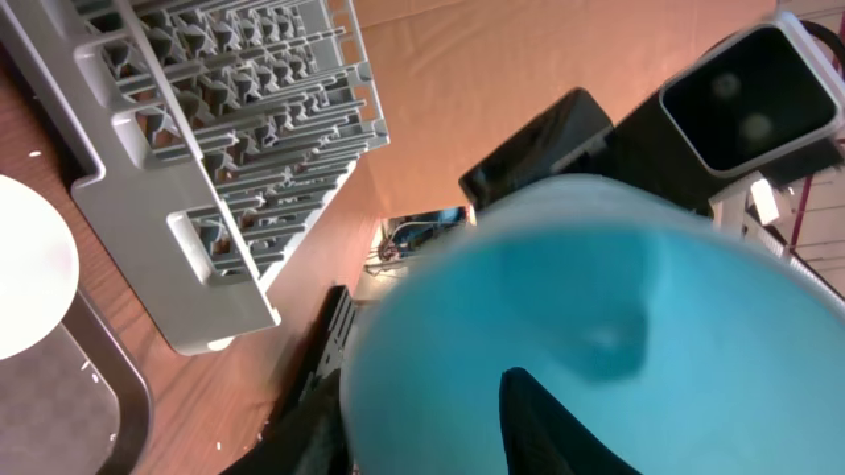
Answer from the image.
1. Left or right: which way must the jaws travel to line up with the dishwasher rack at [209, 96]?
(A) right
(B) left
B
2. My fingers vs the brown tray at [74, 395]: how far apart, left to right?
(A) left by 22 cm
(B) right by 22 cm
A
3. What vertical offset, in the gripper frame, lies between the dishwasher rack and the gripper's approach axis? A rough figure will do.
Up by 1 cm
4. How much do I need to move up or down, in my own frame, to center the gripper on the brown tray?
(A) down by 14 cm
(B) up by 14 cm
A
